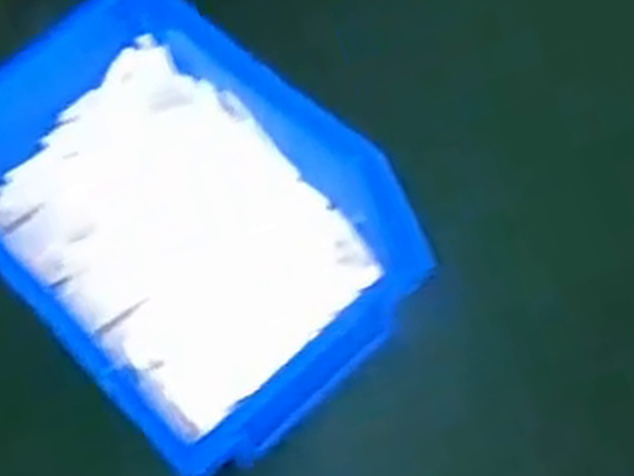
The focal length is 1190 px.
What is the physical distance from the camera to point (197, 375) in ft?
1.252

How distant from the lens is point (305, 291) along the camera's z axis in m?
0.391

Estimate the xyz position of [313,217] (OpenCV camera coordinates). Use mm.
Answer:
(-1, -7, 397)

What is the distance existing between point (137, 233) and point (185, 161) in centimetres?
3.0

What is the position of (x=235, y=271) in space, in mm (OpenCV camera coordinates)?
(-27, 11, 393)

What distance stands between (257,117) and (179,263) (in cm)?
5.5

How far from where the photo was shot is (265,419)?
363mm

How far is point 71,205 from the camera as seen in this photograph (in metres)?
0.400

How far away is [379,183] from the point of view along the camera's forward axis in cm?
36.5

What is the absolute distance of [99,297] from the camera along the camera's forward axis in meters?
0.386

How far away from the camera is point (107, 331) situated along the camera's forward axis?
38.2cm

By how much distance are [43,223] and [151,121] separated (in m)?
0.051

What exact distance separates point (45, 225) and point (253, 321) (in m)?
0.078

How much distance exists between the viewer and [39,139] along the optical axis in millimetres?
407

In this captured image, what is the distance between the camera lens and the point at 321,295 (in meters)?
0.390

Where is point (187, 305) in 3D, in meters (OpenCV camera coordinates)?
(-0.043, 0.022, 0.388)

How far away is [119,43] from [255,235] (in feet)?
0.283
